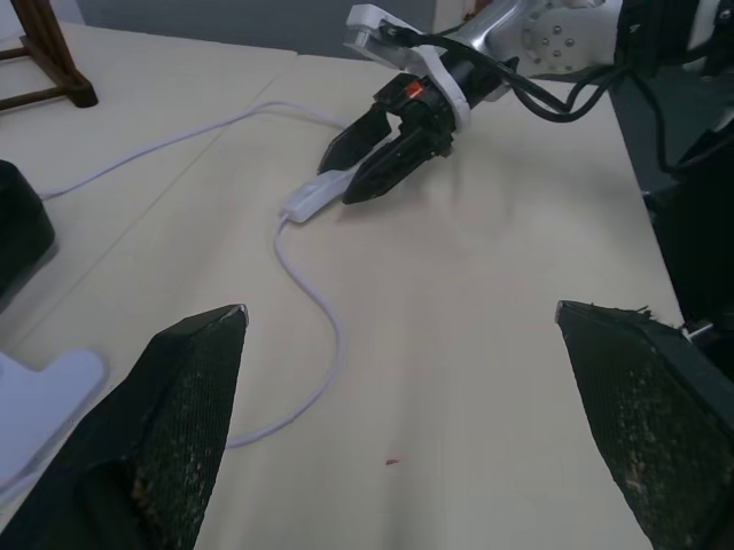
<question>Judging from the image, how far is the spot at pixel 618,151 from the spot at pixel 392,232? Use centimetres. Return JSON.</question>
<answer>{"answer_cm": 25.2}</answer>
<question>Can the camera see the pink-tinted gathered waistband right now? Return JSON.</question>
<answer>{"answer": false}</answer>
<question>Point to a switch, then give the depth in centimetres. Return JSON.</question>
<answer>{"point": [309, 201], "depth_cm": 33.8}</answer>
